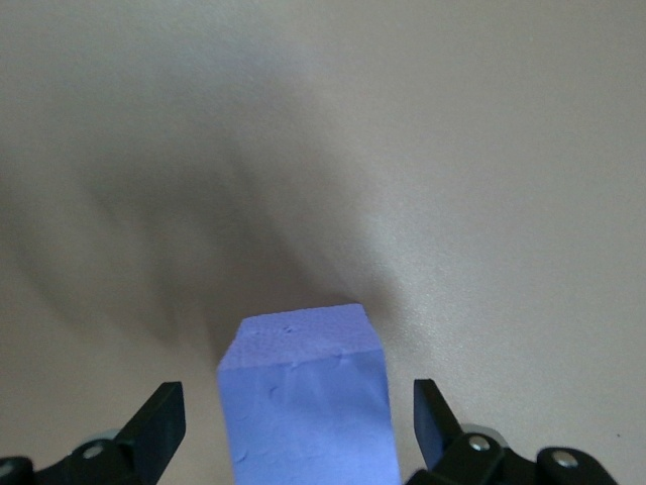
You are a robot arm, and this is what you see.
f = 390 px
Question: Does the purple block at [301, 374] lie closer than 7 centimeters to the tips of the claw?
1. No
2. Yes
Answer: 2. Yes

